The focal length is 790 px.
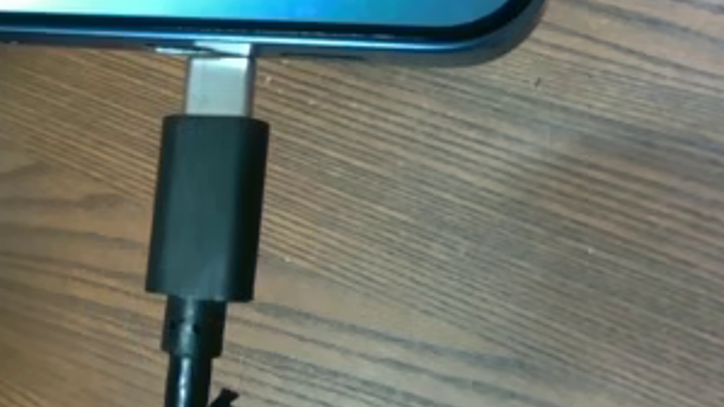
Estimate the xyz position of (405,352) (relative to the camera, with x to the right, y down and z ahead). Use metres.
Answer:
(0.015, 0.057, 0.315)

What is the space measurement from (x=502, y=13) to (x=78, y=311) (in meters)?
0.327

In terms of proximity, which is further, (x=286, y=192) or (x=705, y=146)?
(x=286, y=192)

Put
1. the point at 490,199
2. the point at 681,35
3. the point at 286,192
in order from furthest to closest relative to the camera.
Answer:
the point at 286,192
the point at 490,199
the point at 681,35

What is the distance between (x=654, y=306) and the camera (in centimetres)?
28.6

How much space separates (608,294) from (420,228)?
0.066 m

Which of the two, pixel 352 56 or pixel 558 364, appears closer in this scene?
pixel 352 56

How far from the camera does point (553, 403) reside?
0.302 meters

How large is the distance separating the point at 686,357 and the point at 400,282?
96 millimetres

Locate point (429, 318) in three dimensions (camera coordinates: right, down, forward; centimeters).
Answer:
(2.4, 4.3, 31.1)

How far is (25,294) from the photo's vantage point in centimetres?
37.0

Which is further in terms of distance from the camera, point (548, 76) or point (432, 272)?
point (432, 272)

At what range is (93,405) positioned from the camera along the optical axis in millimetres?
368

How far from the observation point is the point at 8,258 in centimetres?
37.0

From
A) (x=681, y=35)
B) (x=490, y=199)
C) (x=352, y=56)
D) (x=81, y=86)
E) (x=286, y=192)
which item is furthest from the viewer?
(x=81, y=86)

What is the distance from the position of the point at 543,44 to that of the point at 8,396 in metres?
0.306

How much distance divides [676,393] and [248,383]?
160mm

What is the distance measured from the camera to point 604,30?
27.6cm

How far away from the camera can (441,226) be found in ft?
0.993

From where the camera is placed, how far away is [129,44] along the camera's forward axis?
0.289ft

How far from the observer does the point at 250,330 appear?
0.334 meters

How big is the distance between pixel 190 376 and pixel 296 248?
0.236 metres

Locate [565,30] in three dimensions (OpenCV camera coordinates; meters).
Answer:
(0.066, -0.058, 0.280)
